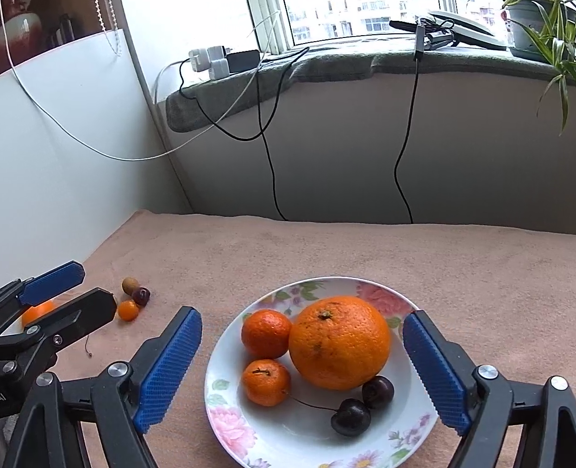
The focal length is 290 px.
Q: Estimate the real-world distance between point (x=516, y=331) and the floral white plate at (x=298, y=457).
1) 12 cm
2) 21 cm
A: 2) 21 cm
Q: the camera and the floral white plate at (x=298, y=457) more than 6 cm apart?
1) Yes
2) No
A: 1) Yes
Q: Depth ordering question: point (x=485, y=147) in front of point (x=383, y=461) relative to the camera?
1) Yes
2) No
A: 2) No
